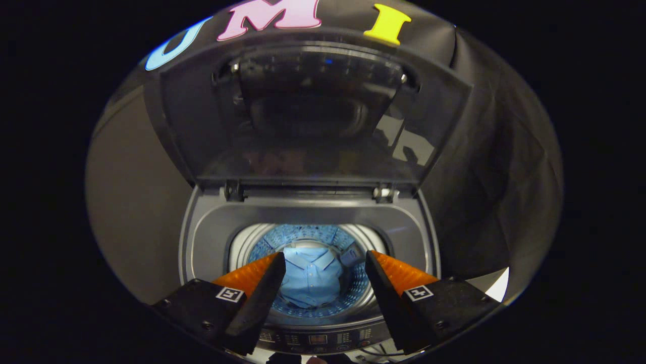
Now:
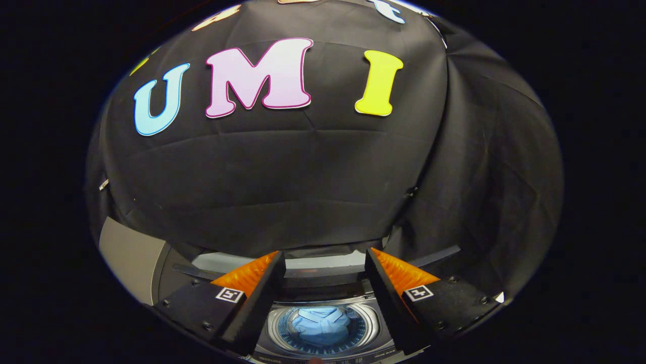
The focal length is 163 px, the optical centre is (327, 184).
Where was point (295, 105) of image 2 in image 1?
[306, 27]
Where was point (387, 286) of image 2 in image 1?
on the gripper
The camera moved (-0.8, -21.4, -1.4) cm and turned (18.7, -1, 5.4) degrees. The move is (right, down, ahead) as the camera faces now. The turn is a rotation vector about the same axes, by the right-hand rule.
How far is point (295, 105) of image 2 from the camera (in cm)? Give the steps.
In image 1: (306, 27)
Lens distortion: too large to triangulate
Estimated depth ≈ 42.3 cm
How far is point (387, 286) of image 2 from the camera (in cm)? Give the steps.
In image 1: it moves with the camera, so can't triangulate
Estimated depth ≈ 7.7 cm
